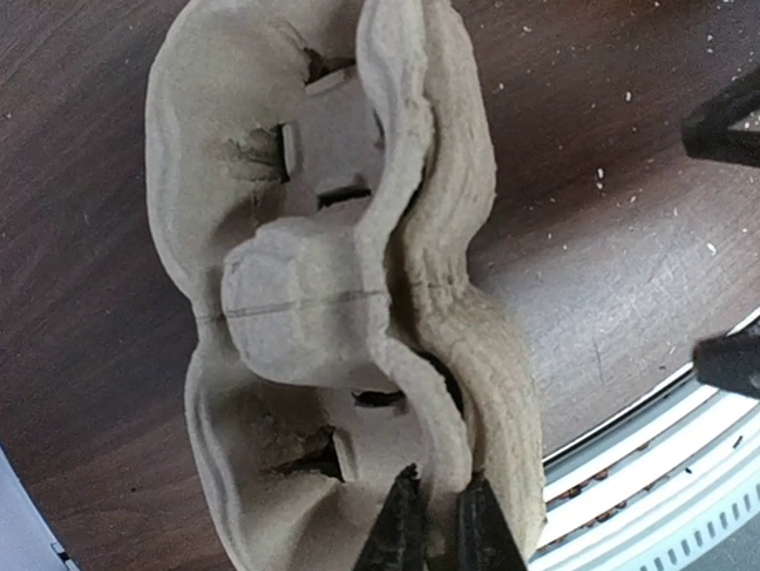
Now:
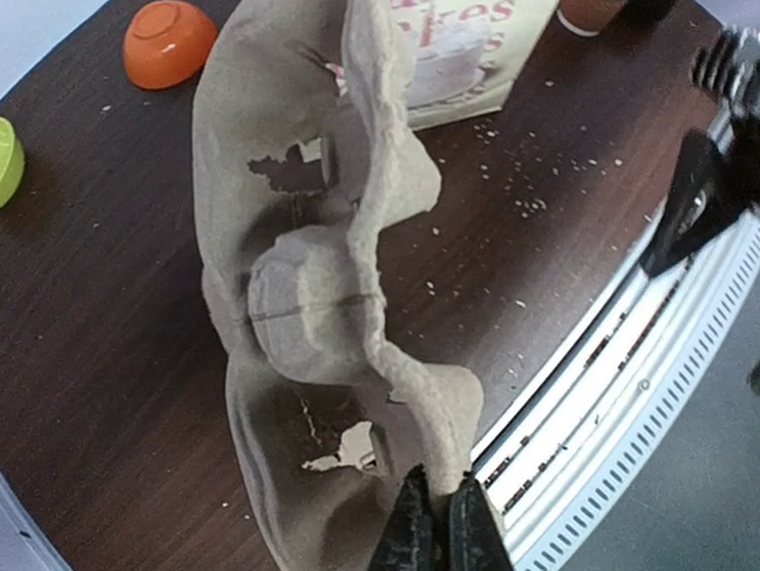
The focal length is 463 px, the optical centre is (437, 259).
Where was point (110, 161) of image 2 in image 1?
out of view
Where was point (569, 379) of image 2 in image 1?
hidden
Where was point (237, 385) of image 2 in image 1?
moved
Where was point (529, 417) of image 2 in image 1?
[664, 416]
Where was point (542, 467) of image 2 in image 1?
[650, 487]
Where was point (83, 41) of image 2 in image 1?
out of view
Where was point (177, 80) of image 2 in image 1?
out of view
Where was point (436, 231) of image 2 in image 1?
[629, 97]
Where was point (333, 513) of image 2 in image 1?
moved
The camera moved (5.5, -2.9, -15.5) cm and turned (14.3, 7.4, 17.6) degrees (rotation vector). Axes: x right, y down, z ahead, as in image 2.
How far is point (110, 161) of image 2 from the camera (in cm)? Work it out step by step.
Match in image 1: out of view, so can't triangulate
Depth ~ 39.7 cm
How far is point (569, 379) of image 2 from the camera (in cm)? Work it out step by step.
Match in image 1: hidden, so can't triangulate
Depth ~ 40.4 cm
